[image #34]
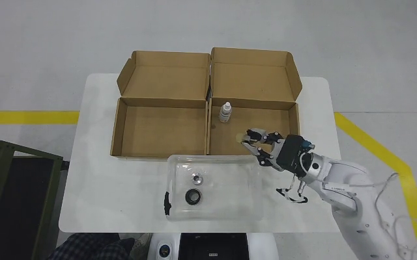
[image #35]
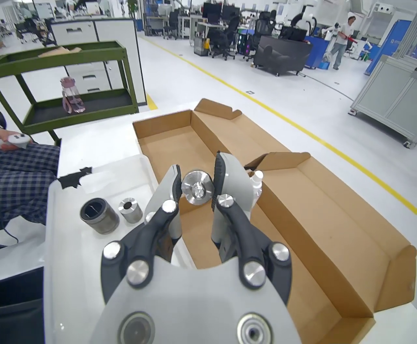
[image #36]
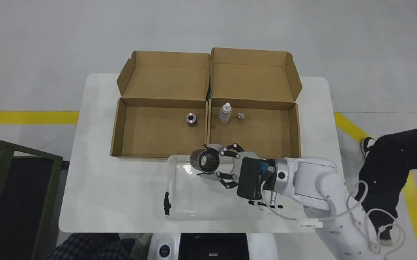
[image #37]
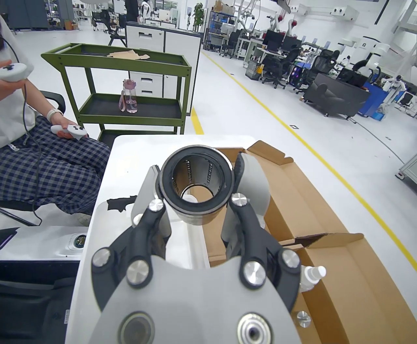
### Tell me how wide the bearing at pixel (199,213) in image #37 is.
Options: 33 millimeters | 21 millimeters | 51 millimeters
51 millimeters

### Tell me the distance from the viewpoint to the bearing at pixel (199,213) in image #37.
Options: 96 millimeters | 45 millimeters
96 millimeters

